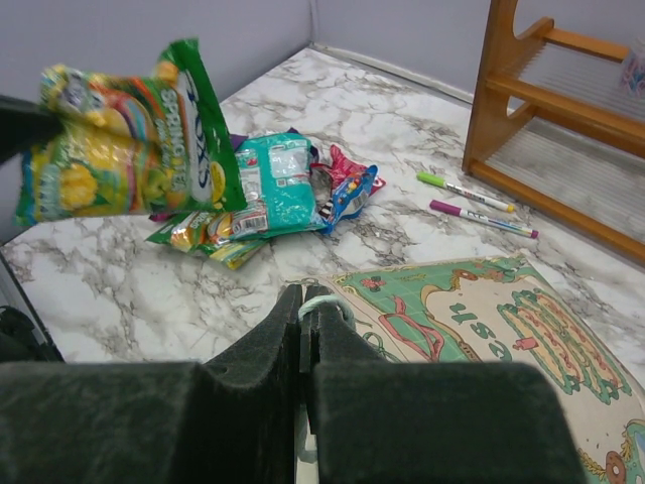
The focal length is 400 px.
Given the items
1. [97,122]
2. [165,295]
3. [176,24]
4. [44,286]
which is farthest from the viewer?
[176,24]

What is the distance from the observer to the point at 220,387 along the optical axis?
3.4 centimetres

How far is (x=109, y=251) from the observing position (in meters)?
0.59

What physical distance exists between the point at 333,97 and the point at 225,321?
0.47 metres

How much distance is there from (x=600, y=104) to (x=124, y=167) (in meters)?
0.47

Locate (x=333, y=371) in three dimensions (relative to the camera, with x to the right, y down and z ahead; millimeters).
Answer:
(1, 11, 35)

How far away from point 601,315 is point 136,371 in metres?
0.52

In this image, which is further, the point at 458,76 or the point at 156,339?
the point at 458,76

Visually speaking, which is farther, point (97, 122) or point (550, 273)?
point (550, 273)

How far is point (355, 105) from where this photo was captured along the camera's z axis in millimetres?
724

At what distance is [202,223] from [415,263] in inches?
11.63

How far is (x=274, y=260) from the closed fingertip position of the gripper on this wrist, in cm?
39.7

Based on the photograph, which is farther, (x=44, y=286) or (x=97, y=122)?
(x=44, y=286)

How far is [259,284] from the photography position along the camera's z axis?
52.2cm

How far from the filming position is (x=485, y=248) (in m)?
0.51

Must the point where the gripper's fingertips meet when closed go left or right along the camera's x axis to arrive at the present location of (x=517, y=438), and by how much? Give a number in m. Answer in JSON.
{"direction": "right", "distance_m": 0.022}

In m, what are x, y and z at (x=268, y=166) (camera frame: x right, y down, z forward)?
(-0.078, -0.107, 0.554)

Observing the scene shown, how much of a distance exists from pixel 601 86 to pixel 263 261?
1.477 feet

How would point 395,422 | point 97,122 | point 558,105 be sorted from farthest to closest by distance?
point 558,105, point 97,122, point 395,422

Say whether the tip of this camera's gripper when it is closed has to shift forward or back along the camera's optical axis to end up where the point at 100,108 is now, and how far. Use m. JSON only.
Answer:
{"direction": "forward", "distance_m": 0.092}

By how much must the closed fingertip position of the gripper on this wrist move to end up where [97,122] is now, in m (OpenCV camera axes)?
(-0.134, -0.093, 0.095)

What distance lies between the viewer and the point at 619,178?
54.1 centimetres

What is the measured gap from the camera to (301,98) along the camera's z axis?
0.76m

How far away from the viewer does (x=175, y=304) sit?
1.715ft

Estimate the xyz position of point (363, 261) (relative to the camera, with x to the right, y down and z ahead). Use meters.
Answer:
(0.051, 0.023, 0.520)

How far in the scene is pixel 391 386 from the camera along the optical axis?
1.31 inches

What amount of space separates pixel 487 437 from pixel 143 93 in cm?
27.9
